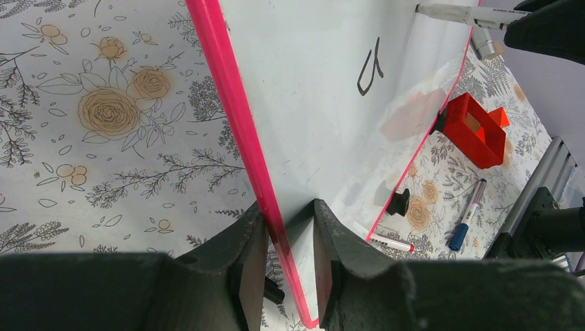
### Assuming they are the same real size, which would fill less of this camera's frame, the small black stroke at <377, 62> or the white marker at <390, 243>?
the white marker

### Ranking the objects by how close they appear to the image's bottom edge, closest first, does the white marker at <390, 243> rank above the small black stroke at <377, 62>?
yes

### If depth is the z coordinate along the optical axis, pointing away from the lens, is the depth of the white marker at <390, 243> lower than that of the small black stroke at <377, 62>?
no

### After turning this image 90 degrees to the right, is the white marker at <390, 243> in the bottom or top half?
bottom

